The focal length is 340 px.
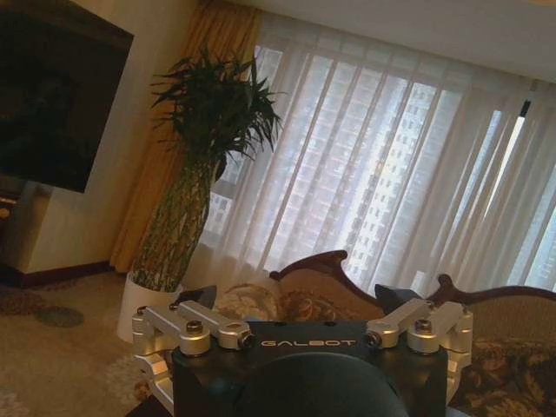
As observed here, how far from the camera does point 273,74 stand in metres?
2.576

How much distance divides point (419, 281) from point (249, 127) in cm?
154.4

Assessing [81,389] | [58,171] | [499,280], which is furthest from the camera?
[499,280]

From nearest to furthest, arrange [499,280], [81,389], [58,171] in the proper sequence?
[81,389]
[58,171]
[499,280]

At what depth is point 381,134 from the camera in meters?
2.418

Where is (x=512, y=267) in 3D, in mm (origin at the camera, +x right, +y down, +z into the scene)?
(1562, 369, 2256)

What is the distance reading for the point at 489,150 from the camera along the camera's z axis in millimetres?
2290

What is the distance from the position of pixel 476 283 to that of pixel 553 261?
19.42 inches

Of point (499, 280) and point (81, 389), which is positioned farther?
point (499, 280)

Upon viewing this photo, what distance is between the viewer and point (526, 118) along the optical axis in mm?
2261

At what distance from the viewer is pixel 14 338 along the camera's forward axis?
1.592m

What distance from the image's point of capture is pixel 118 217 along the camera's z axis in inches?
102.90

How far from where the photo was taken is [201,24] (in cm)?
253.8

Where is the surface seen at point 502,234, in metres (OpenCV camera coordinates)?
(1.510, 0.150, 2.276)

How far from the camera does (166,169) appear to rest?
258.3cm

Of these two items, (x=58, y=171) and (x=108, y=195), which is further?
(x=108, y=195)

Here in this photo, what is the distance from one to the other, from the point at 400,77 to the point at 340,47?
488 mm

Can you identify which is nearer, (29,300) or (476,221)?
(29,300)

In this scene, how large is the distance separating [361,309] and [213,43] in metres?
2.093

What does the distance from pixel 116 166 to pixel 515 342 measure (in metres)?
2.536

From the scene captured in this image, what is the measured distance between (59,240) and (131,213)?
1.781ft

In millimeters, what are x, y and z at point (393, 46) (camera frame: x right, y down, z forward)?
(816, -1170, 2405)

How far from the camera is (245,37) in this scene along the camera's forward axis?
8.156 feet
